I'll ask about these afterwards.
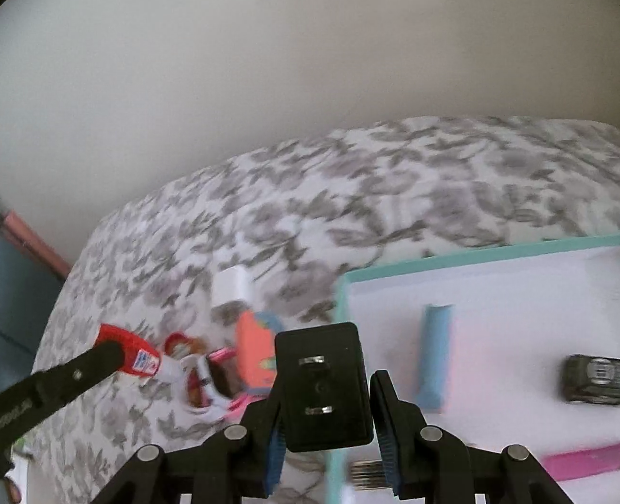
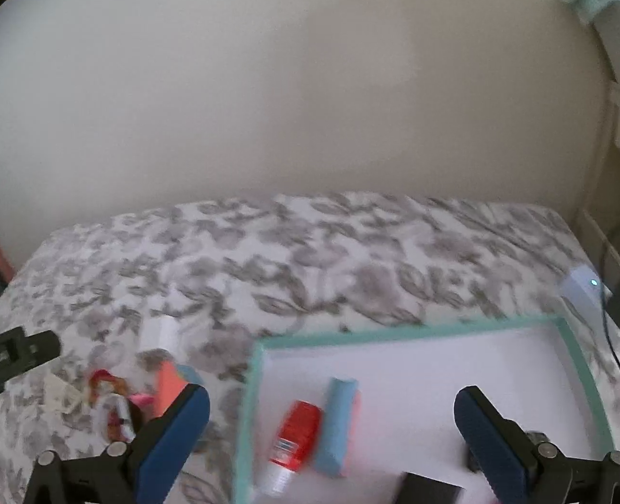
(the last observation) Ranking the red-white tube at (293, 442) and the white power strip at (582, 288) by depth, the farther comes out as the white power strip.
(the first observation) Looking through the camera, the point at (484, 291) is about 199 mm away.
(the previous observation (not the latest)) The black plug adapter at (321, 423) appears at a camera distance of 73 mm.
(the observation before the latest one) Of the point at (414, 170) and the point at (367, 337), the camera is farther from the point at (414, 170).
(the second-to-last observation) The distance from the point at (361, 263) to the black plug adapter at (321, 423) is 200 mm.
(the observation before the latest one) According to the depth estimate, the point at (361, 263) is 264 mm from the camera.
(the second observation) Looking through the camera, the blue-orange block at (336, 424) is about 158 mm away.
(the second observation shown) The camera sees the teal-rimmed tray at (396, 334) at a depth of 223 mm.
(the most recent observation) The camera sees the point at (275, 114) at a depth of 449 mm.
